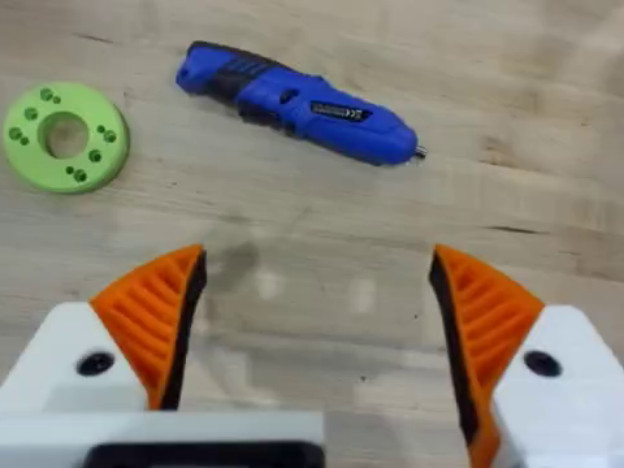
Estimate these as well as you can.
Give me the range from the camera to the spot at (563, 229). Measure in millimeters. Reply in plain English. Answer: About 451 millimeters.
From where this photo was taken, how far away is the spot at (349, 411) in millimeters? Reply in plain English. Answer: 408 millimeters from the camera.
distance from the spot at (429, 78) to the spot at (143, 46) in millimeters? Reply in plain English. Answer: It comes to 254 millimeters.
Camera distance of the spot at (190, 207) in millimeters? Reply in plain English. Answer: Maybe 395 millimeters.
